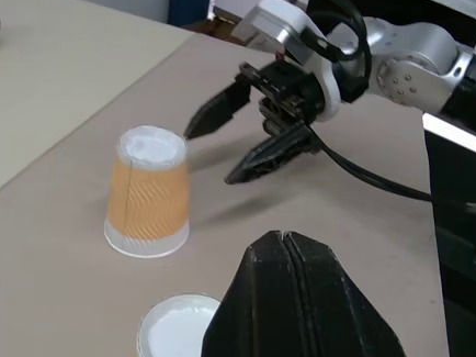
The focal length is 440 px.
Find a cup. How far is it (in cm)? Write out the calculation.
Position in the image: (146, 225)
Edges: (146, 126), (146, 257)
Apparent span = 257 − 126 = 131 px
True span ≈ 10.3 cm
Depth = focal length × true span / apparent span = 440 × 10.3 / 131 = 34.6 cm
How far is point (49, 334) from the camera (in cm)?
28.2
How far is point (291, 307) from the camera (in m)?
0.067
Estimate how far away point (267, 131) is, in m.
0.418
